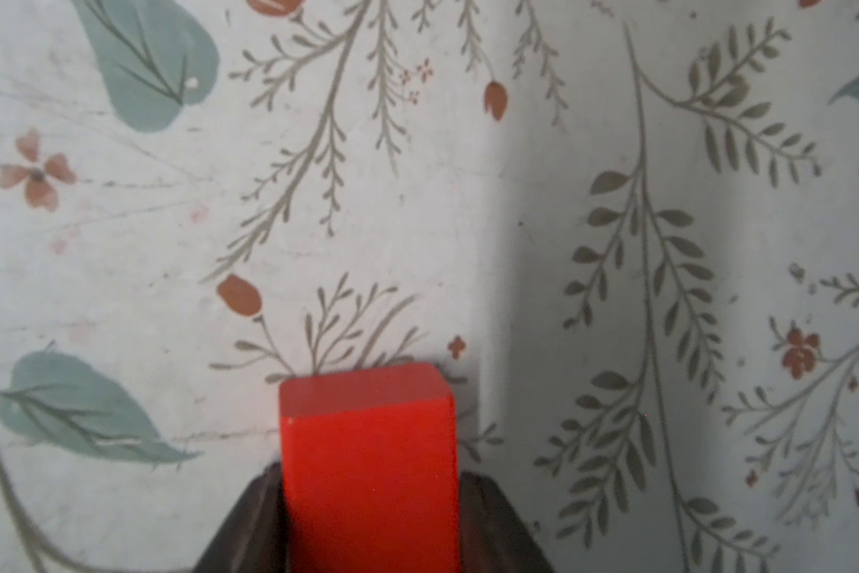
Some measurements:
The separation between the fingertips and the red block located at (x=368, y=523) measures 11mm.
